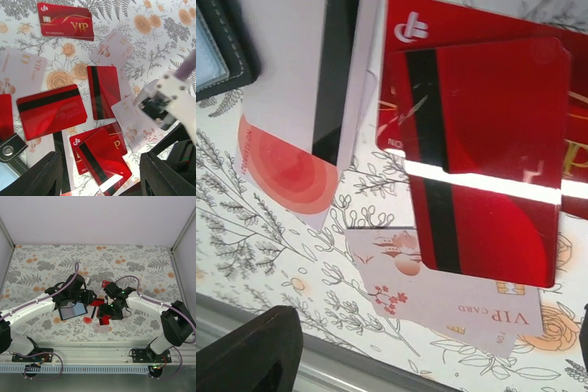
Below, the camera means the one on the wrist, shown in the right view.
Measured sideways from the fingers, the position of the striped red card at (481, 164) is 1.2cm to the right.
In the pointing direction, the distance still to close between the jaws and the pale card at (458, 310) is 5.3cm.
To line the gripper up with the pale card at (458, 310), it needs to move 0.6cm to the right.
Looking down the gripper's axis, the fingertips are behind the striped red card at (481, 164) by 4.4cm.
